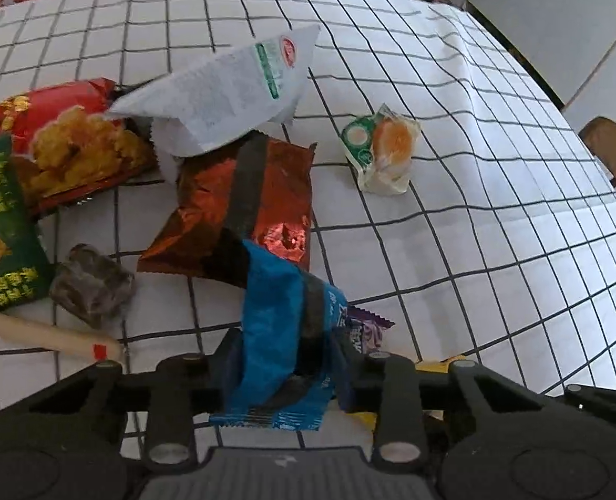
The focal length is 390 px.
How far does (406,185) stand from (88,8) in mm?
341

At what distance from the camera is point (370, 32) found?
0.359 meters

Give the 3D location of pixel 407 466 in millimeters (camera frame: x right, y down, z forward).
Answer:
(17, 36, 57)

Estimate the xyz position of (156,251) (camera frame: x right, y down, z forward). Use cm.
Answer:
(-7.0, 0.1, 17.2)

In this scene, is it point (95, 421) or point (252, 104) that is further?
point (252, 104)

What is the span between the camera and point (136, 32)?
282 mm

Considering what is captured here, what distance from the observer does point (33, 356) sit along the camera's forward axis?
0.157m

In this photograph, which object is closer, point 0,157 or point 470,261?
point 0,157

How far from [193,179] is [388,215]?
0.417ft

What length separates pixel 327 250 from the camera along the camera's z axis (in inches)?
8.90

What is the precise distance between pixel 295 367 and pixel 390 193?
14.9 centimetres

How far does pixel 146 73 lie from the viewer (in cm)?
26.0

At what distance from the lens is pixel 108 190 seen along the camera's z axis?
8.18 inches

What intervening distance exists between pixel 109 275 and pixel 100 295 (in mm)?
11

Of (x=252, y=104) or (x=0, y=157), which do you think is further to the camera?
(x=252, y=104)

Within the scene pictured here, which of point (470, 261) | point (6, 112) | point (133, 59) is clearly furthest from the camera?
point (133, 59)

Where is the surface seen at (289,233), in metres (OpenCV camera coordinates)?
(-0.009, -0.008, 0.193)

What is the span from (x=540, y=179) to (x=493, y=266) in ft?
0.440

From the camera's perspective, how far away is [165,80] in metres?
0.168

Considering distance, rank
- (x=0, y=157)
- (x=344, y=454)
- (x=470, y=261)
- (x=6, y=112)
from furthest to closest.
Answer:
(x=470, y=261), (x=6, y=112), (x=0, y=157), (x=344, y=454)

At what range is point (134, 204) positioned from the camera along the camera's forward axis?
8.20 inches

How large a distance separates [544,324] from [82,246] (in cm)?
29.3

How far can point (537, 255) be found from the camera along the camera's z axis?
271 mm
